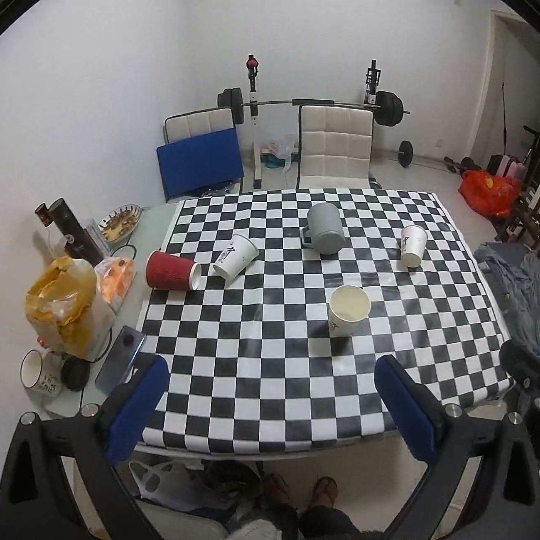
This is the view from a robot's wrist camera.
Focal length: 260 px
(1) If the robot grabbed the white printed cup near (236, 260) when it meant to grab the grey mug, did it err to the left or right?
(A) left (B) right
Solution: A
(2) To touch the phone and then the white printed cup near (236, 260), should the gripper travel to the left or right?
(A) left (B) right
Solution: B
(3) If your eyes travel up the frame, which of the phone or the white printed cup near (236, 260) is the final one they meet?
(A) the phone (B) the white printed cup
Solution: B
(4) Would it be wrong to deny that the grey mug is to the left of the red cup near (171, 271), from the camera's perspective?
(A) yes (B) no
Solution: B
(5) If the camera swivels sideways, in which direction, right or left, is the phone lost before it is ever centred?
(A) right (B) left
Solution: A
